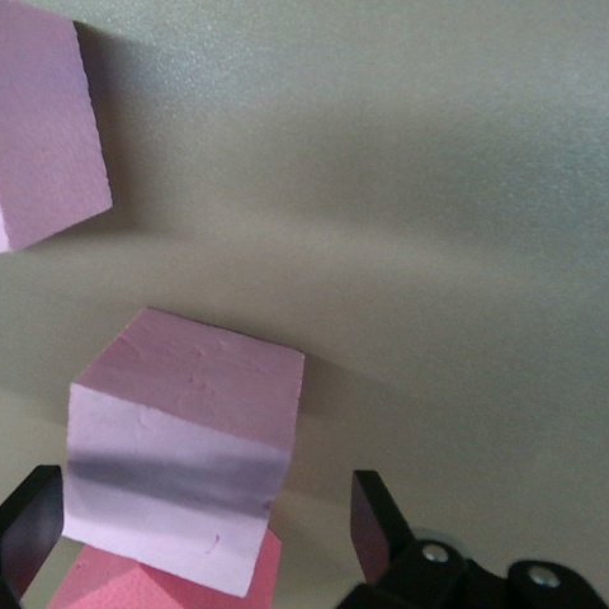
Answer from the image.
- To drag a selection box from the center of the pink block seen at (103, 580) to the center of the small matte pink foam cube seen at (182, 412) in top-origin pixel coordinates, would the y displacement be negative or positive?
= negative
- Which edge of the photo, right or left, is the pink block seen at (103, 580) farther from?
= right
